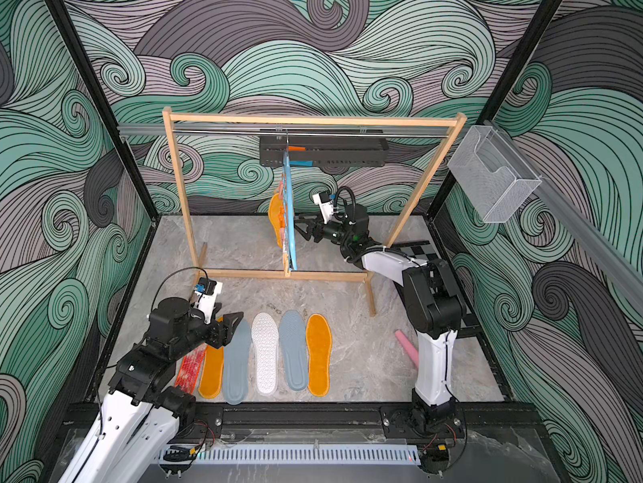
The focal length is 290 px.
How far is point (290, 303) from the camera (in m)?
0.97
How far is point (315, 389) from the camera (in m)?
0.81
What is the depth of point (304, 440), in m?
0.73
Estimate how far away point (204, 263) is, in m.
1.09
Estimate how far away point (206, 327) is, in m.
0.62
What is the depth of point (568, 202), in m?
0.68
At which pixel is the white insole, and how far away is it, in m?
(265, 335), 0.897 m
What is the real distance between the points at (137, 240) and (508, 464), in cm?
130.8
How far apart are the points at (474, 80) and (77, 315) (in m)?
1.33
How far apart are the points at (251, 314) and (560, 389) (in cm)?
81.6
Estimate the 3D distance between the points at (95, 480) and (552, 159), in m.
1.14
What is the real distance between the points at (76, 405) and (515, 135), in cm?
144.2
